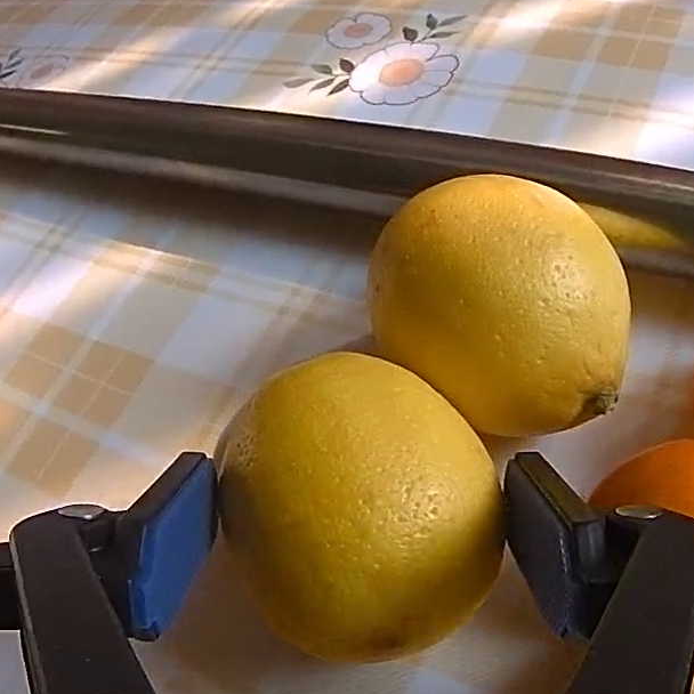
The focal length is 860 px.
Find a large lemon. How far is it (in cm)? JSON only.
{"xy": [358, 498], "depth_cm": 12.7}
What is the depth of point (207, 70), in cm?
34.4
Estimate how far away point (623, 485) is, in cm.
15.5
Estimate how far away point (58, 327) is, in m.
0.260
